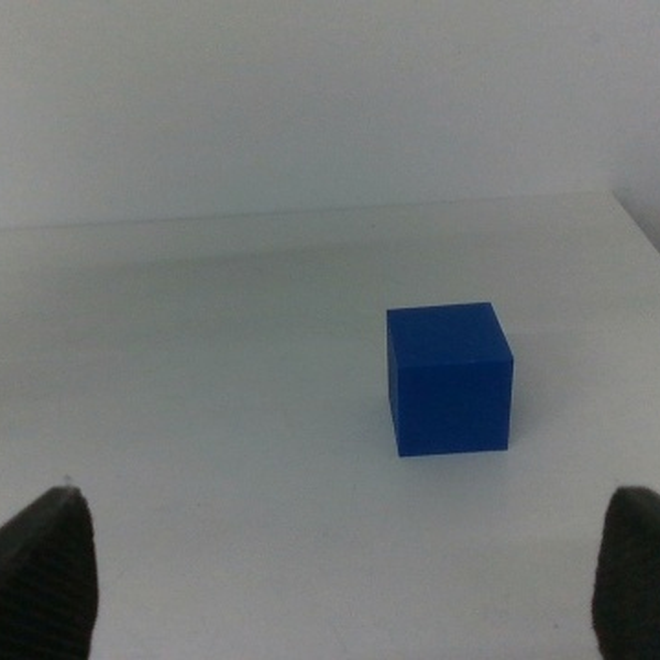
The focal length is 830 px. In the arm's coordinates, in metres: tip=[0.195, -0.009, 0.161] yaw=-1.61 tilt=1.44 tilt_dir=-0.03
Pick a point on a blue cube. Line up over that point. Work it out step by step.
Blue cube: at (451, 374)
Spot straight below the gripper: below the image
Error right in the image ≈ 0.050 m
Error up in the image ≈ 0.219 m
Image right, in the arm's axes = (cos(yaw), sin(yaw)) = (cos(-1.61), sin(-1.61)) = (-0.039, -0.999)
Image up, in the arm's axes = (-sin(yaw), cos(yaw)) = (0.999, -0.039)
Move = error right × image right + error up × image up = 0.050 × (-0.039, -0.999) + 0.219 × (0.999, -0.039) = (0.217, -0.058) m
Target = tip + move = (0.195, -0.009) + (0.217, -0.058) = (0.412, -0.067) m
Distance to move = √(0.217² + (-0.058)²) = 0.225 m
Lined up before moving (within 0.02 m)? 0.225 ≥ 0.02, so no
